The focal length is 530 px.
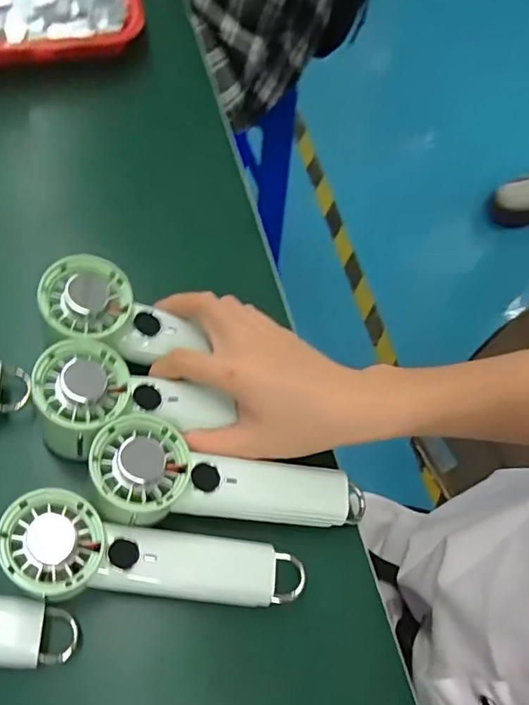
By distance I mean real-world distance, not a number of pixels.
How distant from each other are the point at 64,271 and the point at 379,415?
0.234 metres

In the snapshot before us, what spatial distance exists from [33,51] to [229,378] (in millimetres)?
388

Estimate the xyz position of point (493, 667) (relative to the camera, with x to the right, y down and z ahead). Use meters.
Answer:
(0.117, 0.166, 0.266)

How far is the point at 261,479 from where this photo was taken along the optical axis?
14.08 inches

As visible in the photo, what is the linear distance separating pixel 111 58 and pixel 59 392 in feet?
1.227

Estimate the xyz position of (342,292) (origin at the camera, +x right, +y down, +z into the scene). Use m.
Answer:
(0.195, -0.115, 1.750)

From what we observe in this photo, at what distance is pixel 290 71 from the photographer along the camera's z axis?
3.165 ft

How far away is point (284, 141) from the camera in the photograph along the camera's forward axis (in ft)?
4.818

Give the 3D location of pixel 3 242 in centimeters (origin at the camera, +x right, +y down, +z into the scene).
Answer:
(-27.5, -10.0, 56.9)

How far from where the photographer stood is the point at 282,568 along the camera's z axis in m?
0.344

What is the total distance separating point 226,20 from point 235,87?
0.229 feet

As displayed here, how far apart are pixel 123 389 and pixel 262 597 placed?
0.548ft

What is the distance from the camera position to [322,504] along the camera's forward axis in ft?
1.196

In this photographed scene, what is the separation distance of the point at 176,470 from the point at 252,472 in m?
0.055

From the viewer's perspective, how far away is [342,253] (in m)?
1.493

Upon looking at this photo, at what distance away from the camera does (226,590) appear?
0.321 m

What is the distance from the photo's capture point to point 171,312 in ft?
1.355

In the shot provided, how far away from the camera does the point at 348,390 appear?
36.4 cm
